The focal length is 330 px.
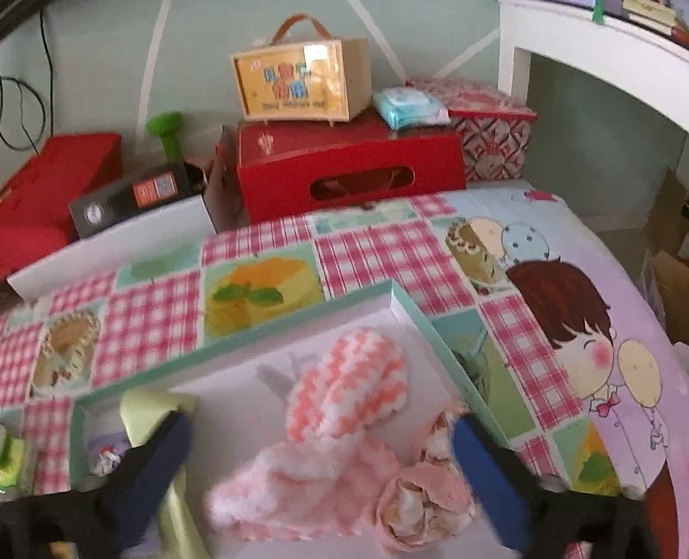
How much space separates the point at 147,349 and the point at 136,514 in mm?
240

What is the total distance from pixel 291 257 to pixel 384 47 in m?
0.514

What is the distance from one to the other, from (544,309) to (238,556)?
0.308m

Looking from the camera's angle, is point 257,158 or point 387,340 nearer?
point 387,340

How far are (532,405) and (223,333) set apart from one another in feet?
0.839

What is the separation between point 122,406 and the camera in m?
0.164

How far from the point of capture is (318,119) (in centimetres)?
50.7

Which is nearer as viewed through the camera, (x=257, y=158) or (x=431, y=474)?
(x=431, y=474)

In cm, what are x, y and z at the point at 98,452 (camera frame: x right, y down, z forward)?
(-18.2, 12.3, 16.7)

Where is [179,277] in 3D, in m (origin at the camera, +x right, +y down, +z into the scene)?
(-0.173, -0.005, 0.318)

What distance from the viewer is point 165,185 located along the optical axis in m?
0.366

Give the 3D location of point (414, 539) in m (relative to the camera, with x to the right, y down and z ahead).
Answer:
(0.042, 0.138, 0.134)

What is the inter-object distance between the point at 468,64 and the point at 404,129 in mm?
338

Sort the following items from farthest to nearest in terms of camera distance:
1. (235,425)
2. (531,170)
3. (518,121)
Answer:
(531,170), (518,121), (235,425)

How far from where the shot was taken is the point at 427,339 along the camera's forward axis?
22.9 centimetres

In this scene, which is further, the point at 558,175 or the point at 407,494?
the point at 558,175

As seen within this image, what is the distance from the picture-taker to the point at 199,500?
0.165 meters

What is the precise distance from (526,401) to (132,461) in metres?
0.241

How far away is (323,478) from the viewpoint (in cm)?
13.8

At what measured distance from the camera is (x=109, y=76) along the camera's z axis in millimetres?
432

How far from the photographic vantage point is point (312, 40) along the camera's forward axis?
15.38 inches

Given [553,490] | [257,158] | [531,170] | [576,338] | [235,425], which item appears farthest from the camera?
[531,170]

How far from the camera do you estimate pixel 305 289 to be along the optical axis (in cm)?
29.4
